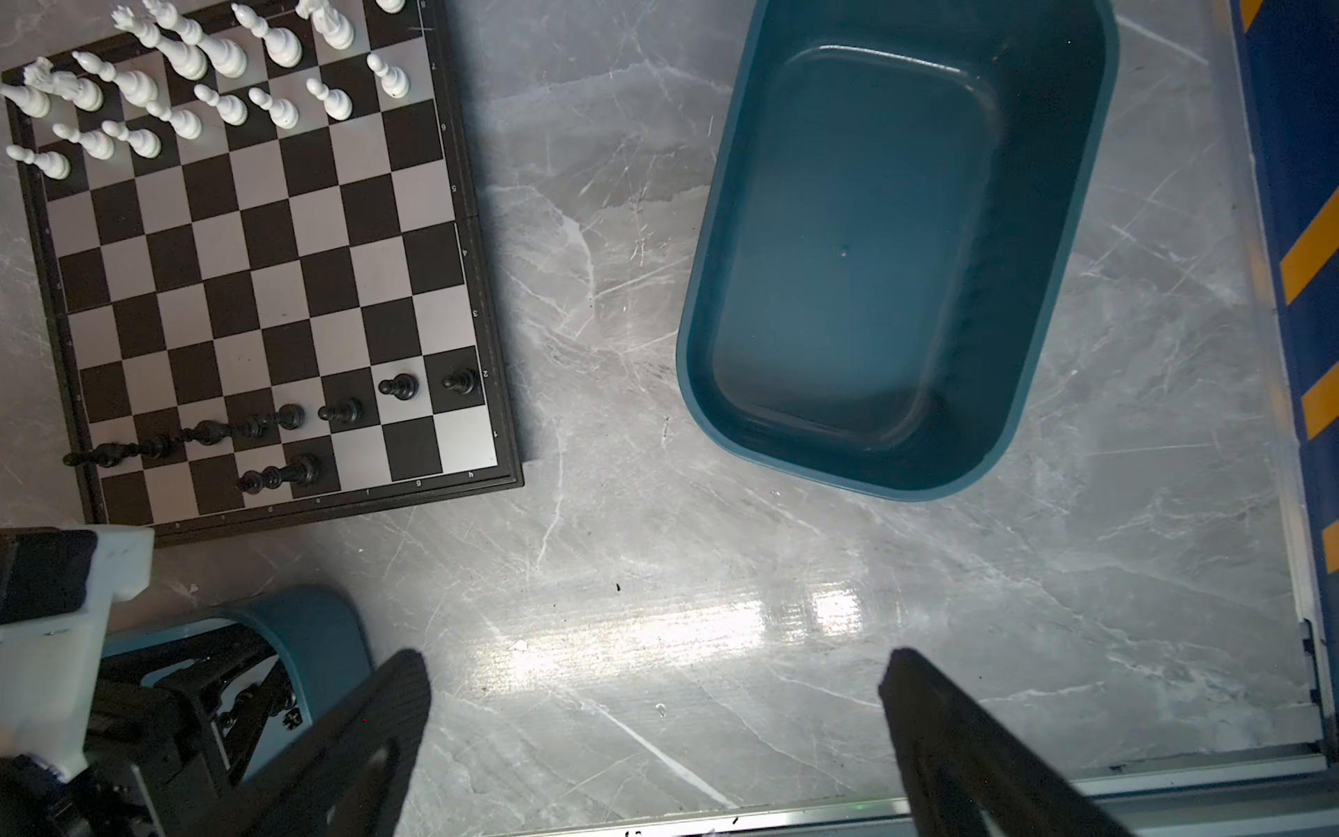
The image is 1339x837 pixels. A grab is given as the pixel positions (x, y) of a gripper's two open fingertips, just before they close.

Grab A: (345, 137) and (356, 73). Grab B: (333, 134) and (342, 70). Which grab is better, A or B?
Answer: B

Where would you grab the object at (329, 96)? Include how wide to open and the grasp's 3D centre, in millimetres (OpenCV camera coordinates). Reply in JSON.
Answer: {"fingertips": [[324, 76], [347, 130]], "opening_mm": 35, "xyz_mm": [-196, -174, 289]}

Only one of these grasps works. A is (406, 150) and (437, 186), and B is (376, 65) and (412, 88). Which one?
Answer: B

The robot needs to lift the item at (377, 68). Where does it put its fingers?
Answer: [[370, 90], [413, 70]]

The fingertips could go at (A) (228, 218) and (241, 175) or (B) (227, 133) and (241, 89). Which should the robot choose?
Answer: B

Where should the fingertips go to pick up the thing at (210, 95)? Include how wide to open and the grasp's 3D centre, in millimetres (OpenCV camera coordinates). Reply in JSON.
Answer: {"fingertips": [[212, 121], [248, 96]], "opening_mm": 29, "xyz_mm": [-268, -175, 296]}

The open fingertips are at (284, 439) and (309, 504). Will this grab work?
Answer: Yes

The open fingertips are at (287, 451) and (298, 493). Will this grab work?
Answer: Yes

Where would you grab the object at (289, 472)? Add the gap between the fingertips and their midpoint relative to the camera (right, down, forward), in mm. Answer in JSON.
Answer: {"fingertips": [[268, 452], [277, 502]], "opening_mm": 31, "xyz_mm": [-245, 44, 302]}

